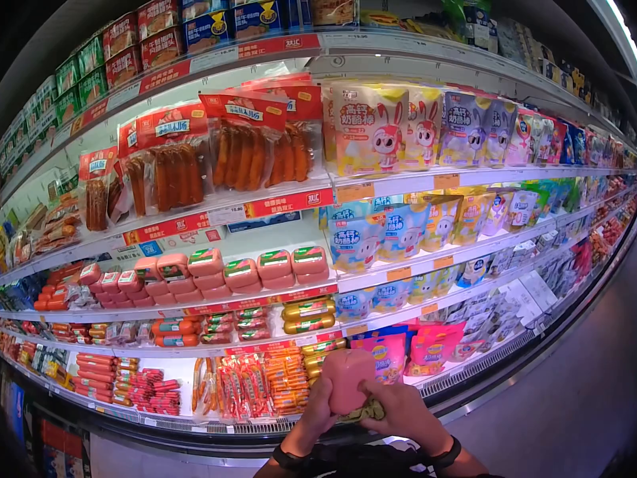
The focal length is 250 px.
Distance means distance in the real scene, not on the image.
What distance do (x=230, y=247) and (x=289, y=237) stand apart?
249 mm

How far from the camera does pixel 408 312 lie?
1.023 m

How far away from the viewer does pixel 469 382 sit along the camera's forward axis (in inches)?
46.69

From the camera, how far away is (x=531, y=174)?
1.993 feet

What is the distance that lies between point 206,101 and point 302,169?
0.272 m

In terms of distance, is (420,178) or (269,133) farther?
(420,178)

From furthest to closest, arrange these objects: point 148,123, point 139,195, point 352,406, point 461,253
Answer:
point 461,253
point 139,195
point 148,123
point 352,406

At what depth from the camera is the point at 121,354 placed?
0.897 metres

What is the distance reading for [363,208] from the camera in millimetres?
755

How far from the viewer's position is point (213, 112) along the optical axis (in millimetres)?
445

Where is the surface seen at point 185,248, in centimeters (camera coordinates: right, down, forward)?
(-56.8, 4.2, 94.0)

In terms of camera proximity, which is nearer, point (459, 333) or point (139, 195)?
point (139, 195)

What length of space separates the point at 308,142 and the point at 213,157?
8.81 inches

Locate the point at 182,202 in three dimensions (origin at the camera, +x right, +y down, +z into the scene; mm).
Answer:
(-319, -85, 507)

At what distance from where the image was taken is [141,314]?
2.379 ft

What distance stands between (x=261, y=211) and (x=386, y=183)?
29.9cm

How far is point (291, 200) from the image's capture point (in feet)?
1.787

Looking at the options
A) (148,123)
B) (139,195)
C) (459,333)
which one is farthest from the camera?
(459,333)

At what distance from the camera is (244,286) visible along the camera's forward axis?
0.705 m

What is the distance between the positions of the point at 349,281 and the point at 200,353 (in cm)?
75.2

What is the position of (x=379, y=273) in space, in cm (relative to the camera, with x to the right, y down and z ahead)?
(20.1, 11.3, 78.5)

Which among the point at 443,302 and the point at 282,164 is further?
the point at 443,302

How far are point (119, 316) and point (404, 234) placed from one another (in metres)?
1.107
